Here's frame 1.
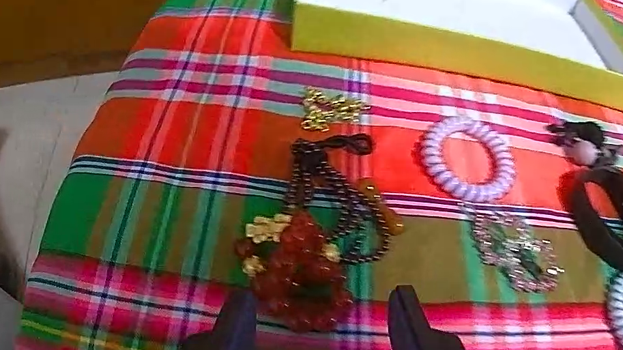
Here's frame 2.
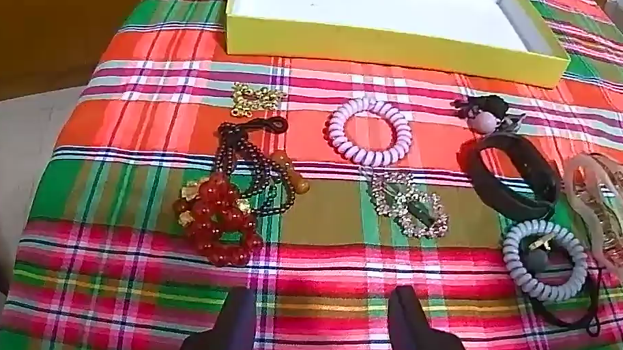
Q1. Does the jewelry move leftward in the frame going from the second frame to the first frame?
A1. no

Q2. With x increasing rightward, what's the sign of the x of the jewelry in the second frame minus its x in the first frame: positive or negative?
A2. negative

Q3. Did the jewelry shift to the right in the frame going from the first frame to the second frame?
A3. no

